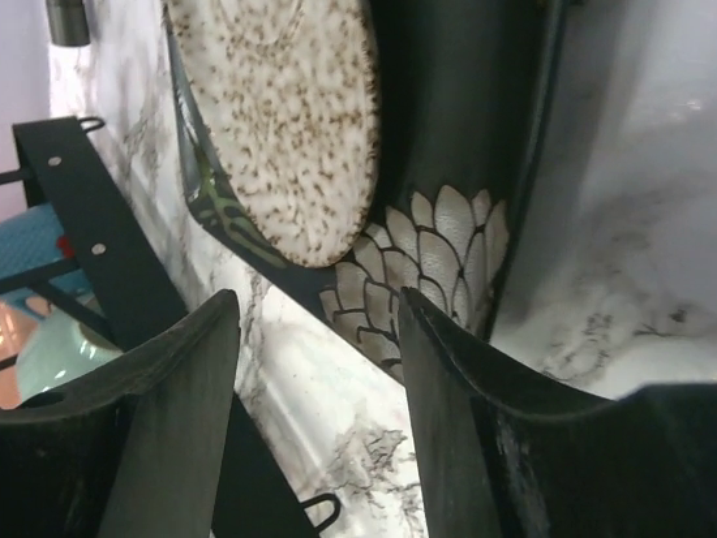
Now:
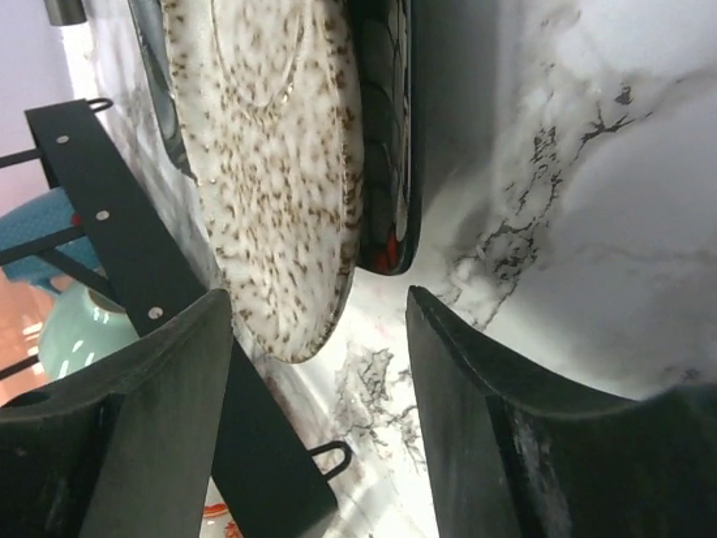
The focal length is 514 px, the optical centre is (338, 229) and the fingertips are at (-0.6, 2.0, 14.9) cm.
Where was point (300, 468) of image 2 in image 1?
[292, 516]
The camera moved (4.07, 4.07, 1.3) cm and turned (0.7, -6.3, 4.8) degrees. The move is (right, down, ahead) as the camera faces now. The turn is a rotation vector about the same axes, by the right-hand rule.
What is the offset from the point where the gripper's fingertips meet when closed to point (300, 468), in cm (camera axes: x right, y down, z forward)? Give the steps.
Same point in image 1: (292, 516)
Lens distortion: small
Without the rotation = (292, 516) rotated by (-0.7, 6.3, -4.8) degrees = (373, 524)
Disparity in x = 373 − 300 = 73 px
Pixels from centre = 373 − 338 = 35 px
Depth = (focal length × move right − pixels from centre × move ahead) ÷ disparity = (514 × 4.07 − 35 × 1.3) ÷ 73 = (2091.98 − 45.5) ÷ 73 = 2046.48 ÷ 73 = 28.0 cm
Right of the camera = (x − centre x) × depth ÷ focal length = (300 − 338) × 28.0 ÷ 514 = -2.1 cm
Down from the camera = (y − centre y) × depth ÷ focal length = (468 − 229) × 28.0 ÷ 514 = 13.0 cm
Offset = (right, down, depth) − fingertips = (-2.1, 13.0, 28.0) − (-0.6, 2.0, 14.9) = (-1.5, 11.0, 13.1) cm
Would the fingertips close on that exact spot? no
